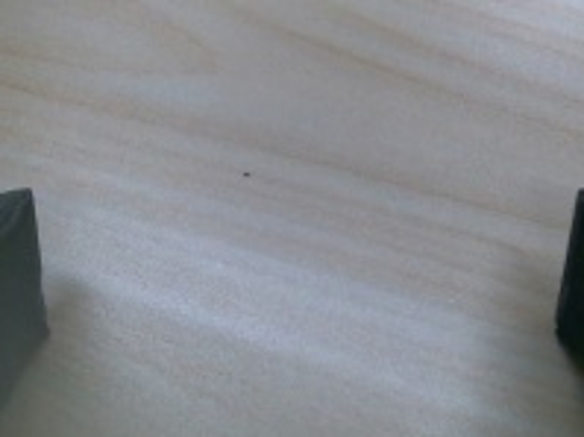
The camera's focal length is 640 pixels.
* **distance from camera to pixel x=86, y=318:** 0.102 m
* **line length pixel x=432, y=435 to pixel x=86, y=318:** 0.056 m
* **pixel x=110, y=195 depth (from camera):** 0.112 m
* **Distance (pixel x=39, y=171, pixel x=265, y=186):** 0.041 m
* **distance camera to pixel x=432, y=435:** 0.098 m
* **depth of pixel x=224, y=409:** 0.097 m
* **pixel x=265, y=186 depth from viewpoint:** 0.114 m
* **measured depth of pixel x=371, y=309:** 0.105 m
